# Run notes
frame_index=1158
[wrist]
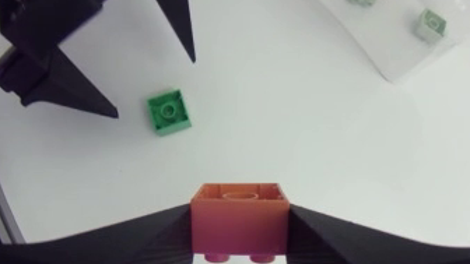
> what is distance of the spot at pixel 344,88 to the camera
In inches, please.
12.0 inches
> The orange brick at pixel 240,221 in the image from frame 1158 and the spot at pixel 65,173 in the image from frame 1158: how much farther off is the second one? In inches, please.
7.2 inches
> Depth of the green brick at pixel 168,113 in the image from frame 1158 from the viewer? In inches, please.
11.3 inches
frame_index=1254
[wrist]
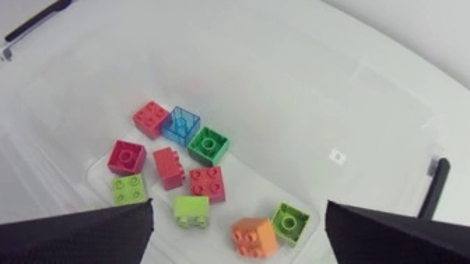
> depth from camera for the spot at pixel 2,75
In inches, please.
7.5 inches
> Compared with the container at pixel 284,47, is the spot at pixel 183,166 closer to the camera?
no
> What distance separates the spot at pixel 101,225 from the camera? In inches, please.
2.8 inches
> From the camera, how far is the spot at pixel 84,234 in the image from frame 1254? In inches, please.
2.5 inches
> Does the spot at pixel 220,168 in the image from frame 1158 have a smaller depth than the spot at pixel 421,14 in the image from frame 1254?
yes
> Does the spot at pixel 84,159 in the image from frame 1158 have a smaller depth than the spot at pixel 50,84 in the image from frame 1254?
no
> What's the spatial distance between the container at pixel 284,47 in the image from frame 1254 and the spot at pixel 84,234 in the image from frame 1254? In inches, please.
7.3 inches
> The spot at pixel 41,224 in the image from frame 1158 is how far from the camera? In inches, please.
10.5 inches
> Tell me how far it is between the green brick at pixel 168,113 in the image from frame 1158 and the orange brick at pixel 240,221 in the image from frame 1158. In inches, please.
8.0 inches
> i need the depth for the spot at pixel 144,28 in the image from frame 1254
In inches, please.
11.5 inches
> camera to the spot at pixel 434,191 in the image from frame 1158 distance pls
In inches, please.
10.8 inches
